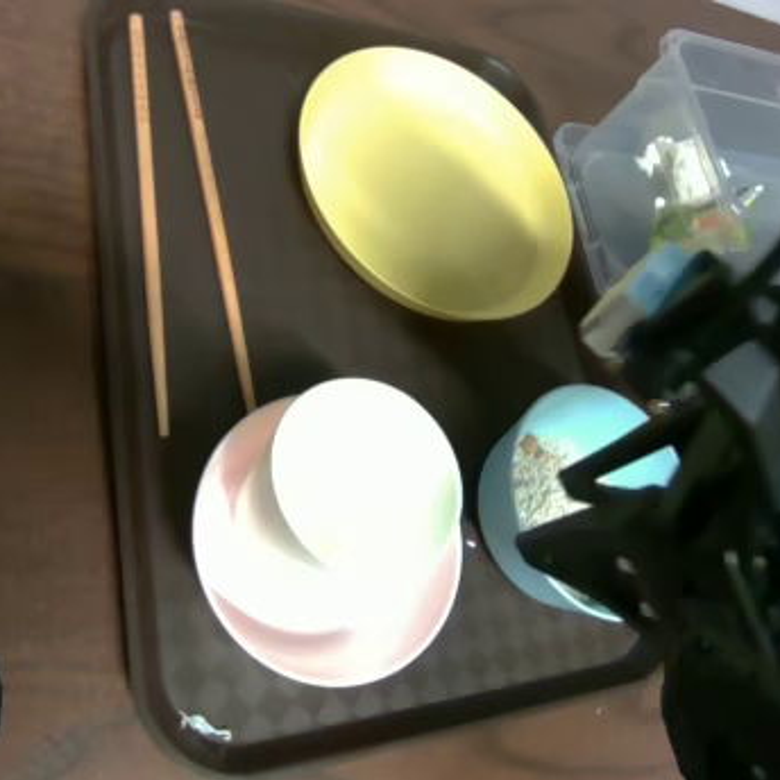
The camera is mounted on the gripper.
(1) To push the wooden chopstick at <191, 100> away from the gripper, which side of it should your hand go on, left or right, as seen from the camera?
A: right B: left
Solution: A
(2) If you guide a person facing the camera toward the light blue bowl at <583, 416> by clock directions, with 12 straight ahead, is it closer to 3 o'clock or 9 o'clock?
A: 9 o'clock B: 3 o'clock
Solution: A
